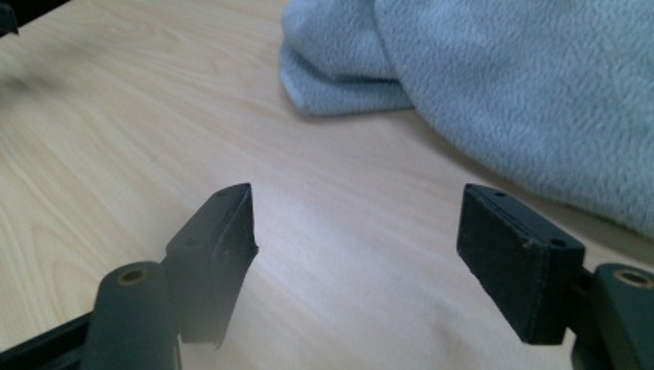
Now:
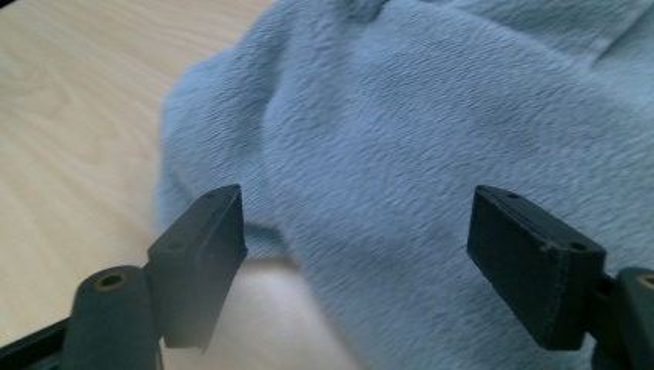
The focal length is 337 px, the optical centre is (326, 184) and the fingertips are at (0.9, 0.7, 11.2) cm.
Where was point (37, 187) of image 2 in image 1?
[170, 92]
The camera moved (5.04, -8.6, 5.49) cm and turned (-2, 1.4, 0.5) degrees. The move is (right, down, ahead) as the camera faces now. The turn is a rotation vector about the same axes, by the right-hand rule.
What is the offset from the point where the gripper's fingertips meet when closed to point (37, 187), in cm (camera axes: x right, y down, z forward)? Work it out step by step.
Match in image 1: (170, 92)
Lens distortion: small
With the camera's turn undone = (170, 92) rotated by (2, -1.4, -0.5) degrees = (157, 79)
Shift in x = 157 - 37 = 120 px
Pixels from centre = 157 - 326 = -169 px
Depth = (focal length * move right - pixels from centre * move ahead) / shift = (337 * 5.04 - (-169) * 5.49) / 120 = (1698.48 - (-927.81)) / 120 = 2626.29 / 120 = 21.9 cm
Right of the camera: about -19.0 cm
Down from the camera: about 0.2 cm
From the fingertips = (right, down, depth) - fingertips = (-19.0, 0.2, 21.9) - (0.9, 0.7, 11.2) = (-19.9, -0.5, 10.7) cm
Between the fingers? no
